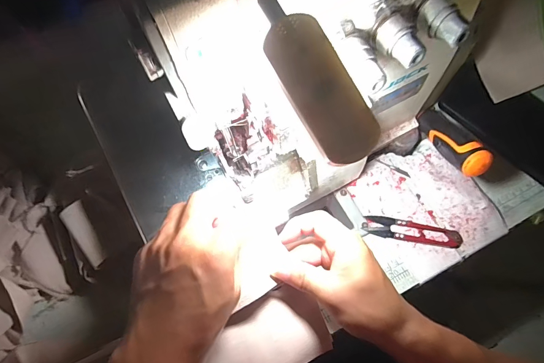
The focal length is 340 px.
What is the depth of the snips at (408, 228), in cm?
38.0
